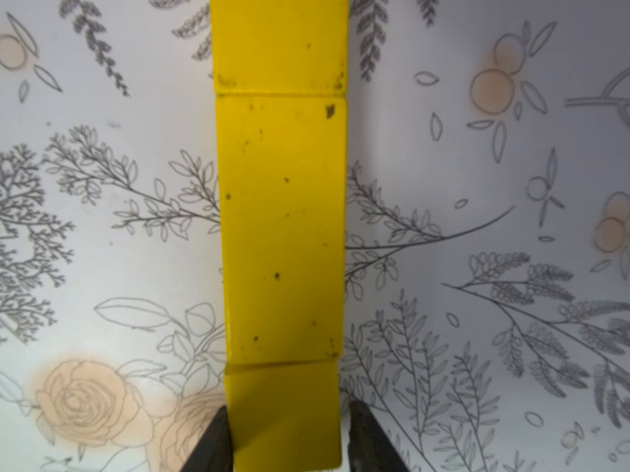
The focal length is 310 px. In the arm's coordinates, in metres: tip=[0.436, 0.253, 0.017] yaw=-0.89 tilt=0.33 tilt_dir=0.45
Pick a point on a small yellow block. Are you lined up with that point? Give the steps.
Small yellow block: pixel (283, 402)
Where the gripper would land: (291, 421)
Error right in the image ≈ -0.002 m
Error up in the image ≈ 0.013 m
Image right, in the arm's axes = (cos(yaw), sin(yaw)) = (cos(-0.89), sin(-0.89)) = (0.629, -0.777)
Image up, in the arm's axes = (-sin(yaw), cos(yaw)) = (0.777, 0.629)
Move = error right · image right + error up · image up = -0.002 · (0.629, -0.777) + 0.013 · (0.777, 0.629) = (0.009, 0.010) m
New position = tip + move = (0.436, 0.253) + (0.009, 0.010) = (0.445, 0.263) m
Length of the move = √(0.009² + 0.010²) = 0.013 m
Lined up (within 0.02 m)? 0.013 < 0.02, so yes
